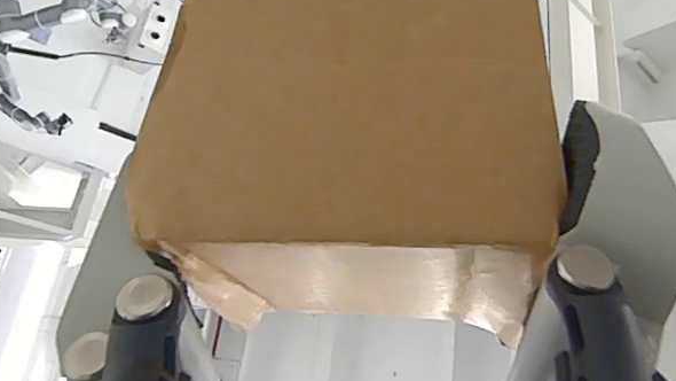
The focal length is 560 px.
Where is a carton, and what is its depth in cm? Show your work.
Pixel: (344, 100)
Endpoints: (146, 115), (560, 144)
Span in pixels = √((560 − 146)² + (144 − 115)²) = 415 px
Physical span ≈ 8.0 cm
Depth = focal length × physical span ÷ span in pixels = 560 × 8.0 ÷ 415 = 10.8 cm
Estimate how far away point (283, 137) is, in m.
0.107
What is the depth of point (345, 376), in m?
4.859
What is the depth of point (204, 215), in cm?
10.0
